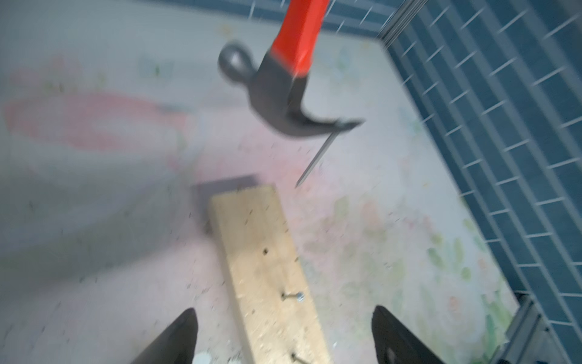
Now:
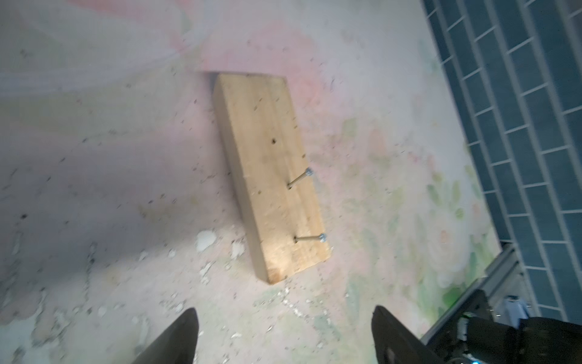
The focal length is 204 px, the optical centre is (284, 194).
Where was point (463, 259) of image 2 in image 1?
[478, 326]
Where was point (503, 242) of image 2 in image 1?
[519, 294]
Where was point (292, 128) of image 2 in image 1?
[283, 233]
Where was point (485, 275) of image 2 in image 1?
[506, 340]
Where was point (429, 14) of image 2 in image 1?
[404, 80]
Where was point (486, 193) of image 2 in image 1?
[489, 242]
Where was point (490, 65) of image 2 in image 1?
[469, 124]
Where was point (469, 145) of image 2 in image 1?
[463, 195]
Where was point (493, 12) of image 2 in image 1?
[462, 80]
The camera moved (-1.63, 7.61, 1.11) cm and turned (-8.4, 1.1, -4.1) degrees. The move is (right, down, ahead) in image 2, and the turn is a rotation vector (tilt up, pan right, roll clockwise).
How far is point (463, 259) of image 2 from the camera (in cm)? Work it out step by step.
Match in image 1: (478, 326)
Lens distortion: small, but non-square pixels can throw off triangulation
Depth by eye ≈ 41.2 cm
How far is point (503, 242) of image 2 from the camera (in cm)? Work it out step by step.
Match in image 1: (519, 294)
Lens distortion: small, but non-square pixels can throw off triangulation
Depth by eye ≈ 52.2 cm
